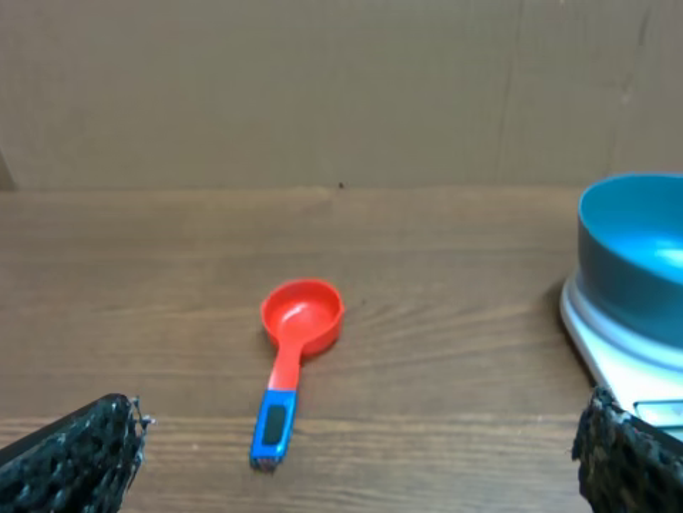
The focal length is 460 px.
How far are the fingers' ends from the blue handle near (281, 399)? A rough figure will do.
Approx. 9 inches
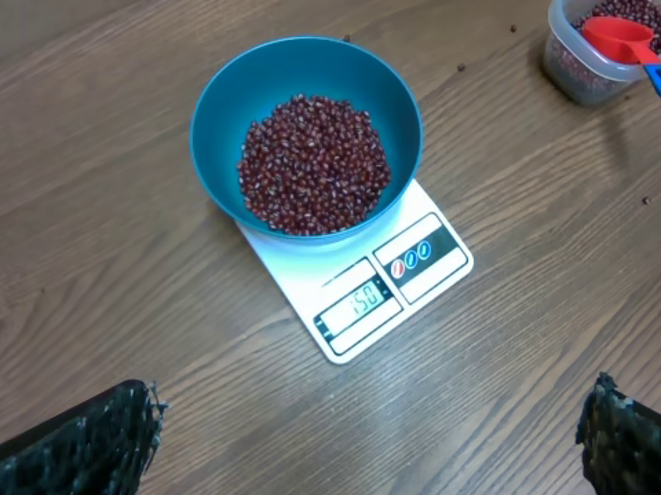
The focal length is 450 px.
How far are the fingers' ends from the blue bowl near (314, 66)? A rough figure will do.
Approx. 13 inches
